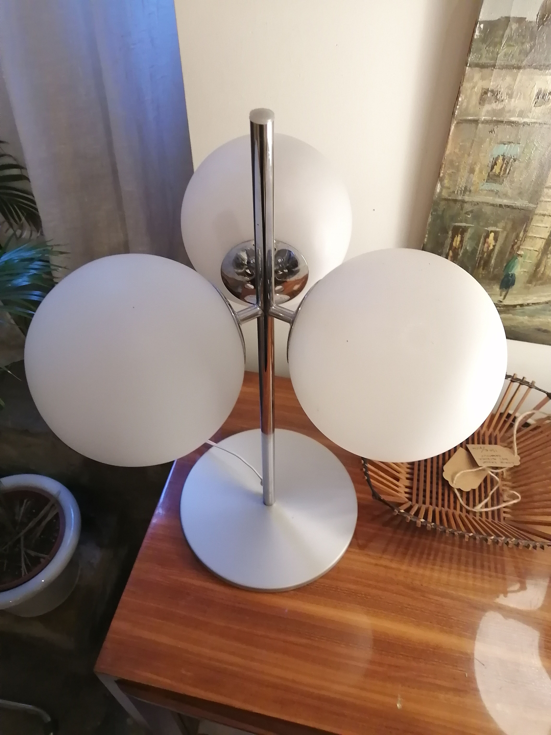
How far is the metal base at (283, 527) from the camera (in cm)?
83.1
